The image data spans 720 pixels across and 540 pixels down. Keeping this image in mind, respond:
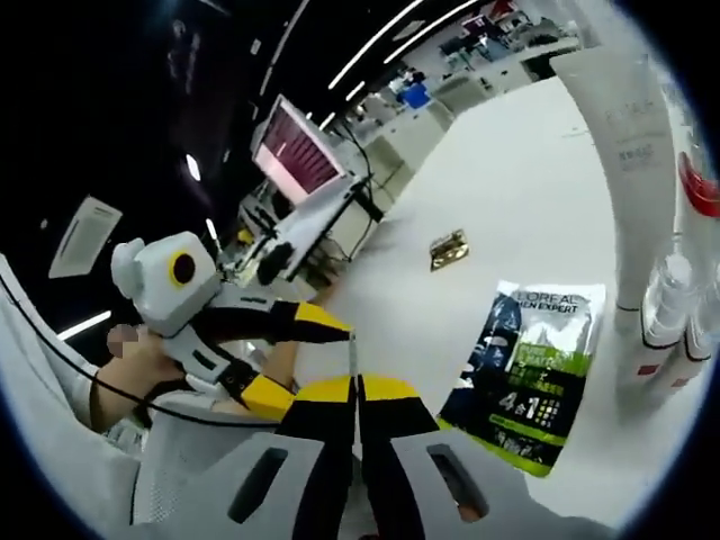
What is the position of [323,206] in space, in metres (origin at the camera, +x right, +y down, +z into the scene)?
(-0.073, -0.147, 0.524)

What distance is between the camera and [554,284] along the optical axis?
0.565 feet

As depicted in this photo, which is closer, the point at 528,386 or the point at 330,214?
the point at 528,386

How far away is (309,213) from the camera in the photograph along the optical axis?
1.919 ft

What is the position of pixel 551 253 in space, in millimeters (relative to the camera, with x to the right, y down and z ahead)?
(210, -19, 192)

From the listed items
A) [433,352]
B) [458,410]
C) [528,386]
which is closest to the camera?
[528,386]

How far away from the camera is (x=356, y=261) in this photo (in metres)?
0.545

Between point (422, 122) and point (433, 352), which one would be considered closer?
point (433, 352)

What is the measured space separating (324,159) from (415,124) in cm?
229.3

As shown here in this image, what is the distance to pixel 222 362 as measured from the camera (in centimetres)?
13.5

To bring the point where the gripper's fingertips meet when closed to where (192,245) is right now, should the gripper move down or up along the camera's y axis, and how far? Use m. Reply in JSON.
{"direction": "up", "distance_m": 0.076}

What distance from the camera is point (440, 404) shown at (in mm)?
187

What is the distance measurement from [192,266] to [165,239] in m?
0.033

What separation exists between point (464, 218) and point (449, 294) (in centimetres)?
15.0

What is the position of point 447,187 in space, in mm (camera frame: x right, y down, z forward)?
(198, -182, 468)

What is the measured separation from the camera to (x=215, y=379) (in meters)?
0.124

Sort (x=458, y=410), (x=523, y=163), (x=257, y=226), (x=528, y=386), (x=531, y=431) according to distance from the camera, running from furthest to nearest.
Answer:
(x=257, y=226), (x=523, y=163), (x=458, y=410), (x=528, y=386), (x=531, y=431)

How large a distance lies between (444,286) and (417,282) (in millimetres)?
52

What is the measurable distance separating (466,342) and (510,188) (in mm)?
264

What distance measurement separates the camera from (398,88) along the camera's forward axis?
412.7cm

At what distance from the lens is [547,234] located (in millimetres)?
209

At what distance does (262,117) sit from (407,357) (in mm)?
4925

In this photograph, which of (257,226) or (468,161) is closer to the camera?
(468,161)

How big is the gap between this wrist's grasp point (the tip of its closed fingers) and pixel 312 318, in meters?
0.072

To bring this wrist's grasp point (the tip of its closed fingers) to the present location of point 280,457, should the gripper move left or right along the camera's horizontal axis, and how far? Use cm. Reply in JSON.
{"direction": "left", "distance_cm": 3.3}

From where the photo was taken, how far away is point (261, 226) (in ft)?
4.646

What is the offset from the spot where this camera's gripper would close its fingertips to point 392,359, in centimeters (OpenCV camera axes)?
(3.3, 5.1, 14.5)
